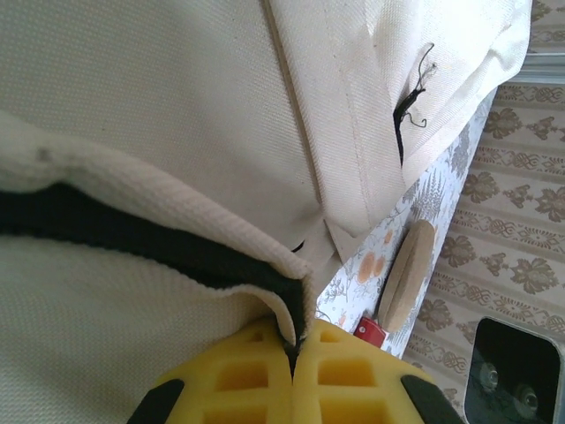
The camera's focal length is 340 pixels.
> Who's closer to the camera, pixel (x=194, y=362) or pixel (x=412, y=192)? Answer in a sentence.
In the depth comparison of pixel (x=194, y=362) and pixel (x=412, y=192), the closer one is pixel (x=194, y=362).
> Camera distance of pixel (x=505, y=311)? In meters, please. Tell me briefly.
The camera depth at pixel (x=505, y=311) is 0.638 m.
> Can you estimate how far pixel (x=505, y=311) is from pixel (x=194, y=362)? In meters, please. Tell me briefly.
The distance from pixel (x=194, y=362) to pixel (x=505, y=311) is 0.729 m.
> Report the depth value at pixel (x=253, y=377). In meters, please. Tell me briefly.
Measured from the camera, pixel (x=253, y=377) is 0.069 m away.
> Taking pixel (x=362, y=353) as the closer one, how much farther is pixel (x=462, y=155)? In meters, please. Answer in a sentence.
Along the optical axis, pixel (x=462, y=155) lies beyond pixel (x=362, y=353) by 0.534 m.
